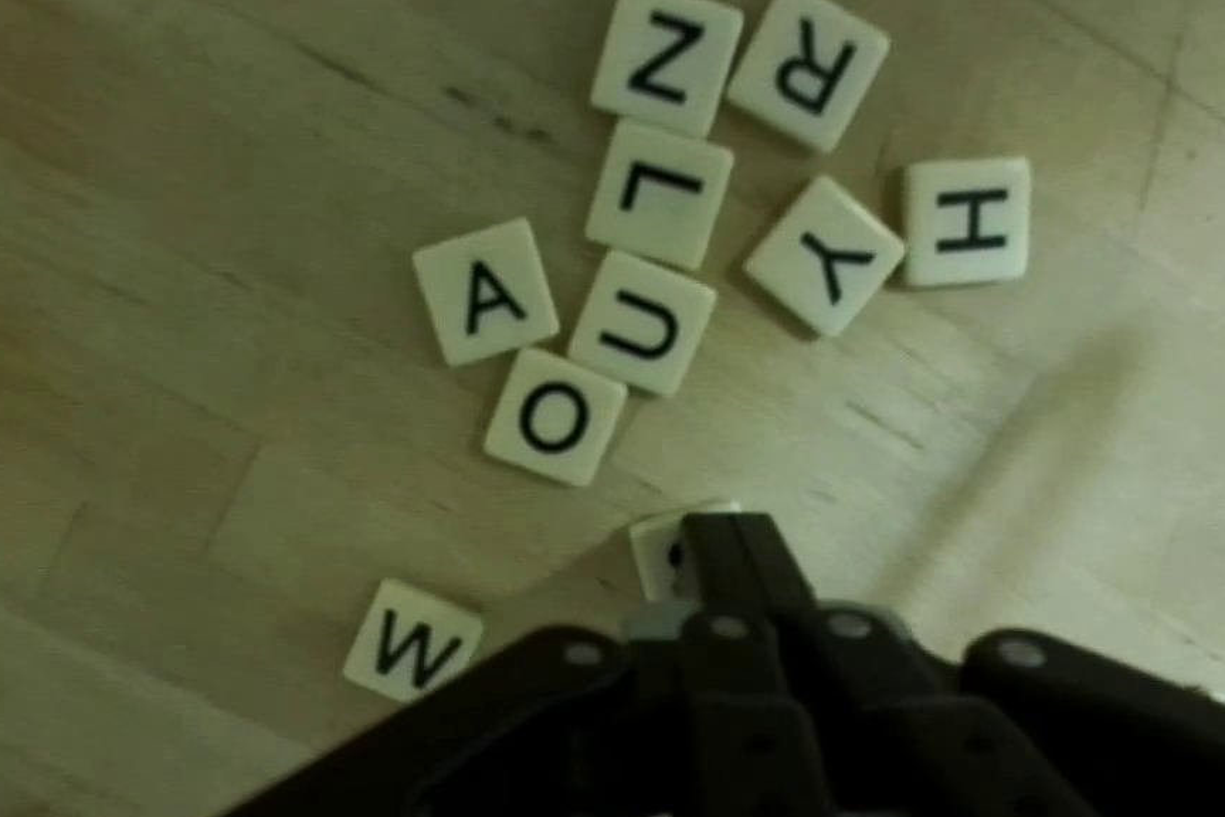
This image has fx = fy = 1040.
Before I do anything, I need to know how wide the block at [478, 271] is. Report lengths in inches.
0.7 inches
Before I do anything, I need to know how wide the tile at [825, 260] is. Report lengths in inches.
0.7 inches
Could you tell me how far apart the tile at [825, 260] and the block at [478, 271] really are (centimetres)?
5.4 centimetres
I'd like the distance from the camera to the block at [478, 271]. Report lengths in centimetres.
16.0 centimetres
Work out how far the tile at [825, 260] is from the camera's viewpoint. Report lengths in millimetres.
161 millimetres
